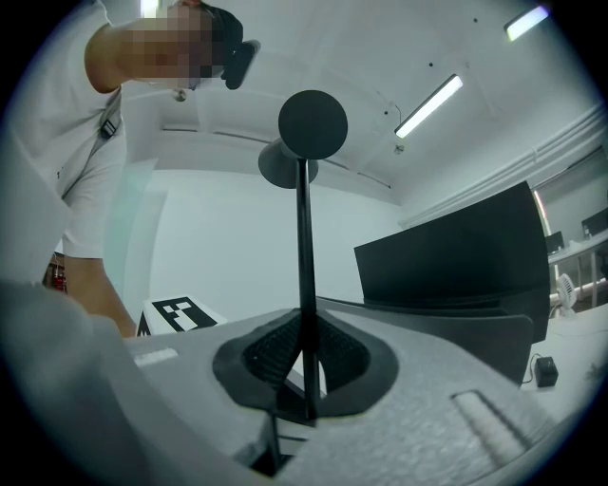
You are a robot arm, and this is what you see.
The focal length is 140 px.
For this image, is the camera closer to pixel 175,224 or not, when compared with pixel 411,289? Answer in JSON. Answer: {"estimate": false}
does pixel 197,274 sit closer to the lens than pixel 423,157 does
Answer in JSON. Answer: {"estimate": true}
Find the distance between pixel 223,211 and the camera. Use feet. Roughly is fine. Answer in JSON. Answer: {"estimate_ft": 5}
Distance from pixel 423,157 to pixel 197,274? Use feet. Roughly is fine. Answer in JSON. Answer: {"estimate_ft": 14}
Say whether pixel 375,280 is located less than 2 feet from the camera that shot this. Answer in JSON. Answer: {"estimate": true}
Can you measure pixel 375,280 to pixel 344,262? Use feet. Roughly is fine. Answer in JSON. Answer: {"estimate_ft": 5}
